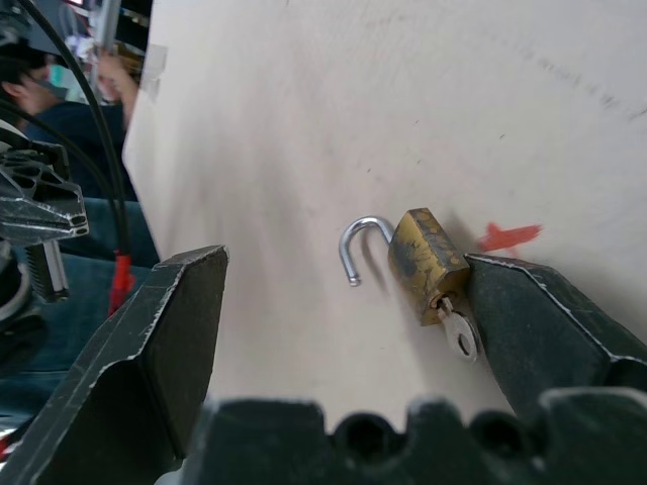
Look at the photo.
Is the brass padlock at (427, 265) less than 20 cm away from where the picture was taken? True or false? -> true
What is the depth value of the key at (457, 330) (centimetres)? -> 9.4
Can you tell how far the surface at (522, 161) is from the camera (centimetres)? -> 9.8
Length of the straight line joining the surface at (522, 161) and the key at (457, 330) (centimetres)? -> 4.5
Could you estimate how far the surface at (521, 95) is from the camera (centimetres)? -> 9.8
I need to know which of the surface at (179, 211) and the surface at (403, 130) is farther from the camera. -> surface at (179, 211)
